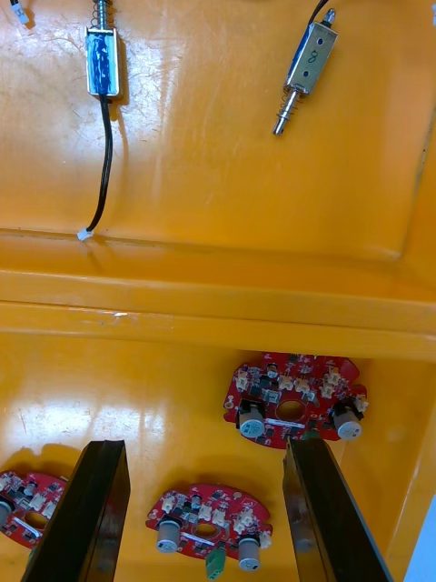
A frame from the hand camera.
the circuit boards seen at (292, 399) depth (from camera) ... 24cm
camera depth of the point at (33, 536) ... 27cm
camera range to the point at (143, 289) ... 16cm
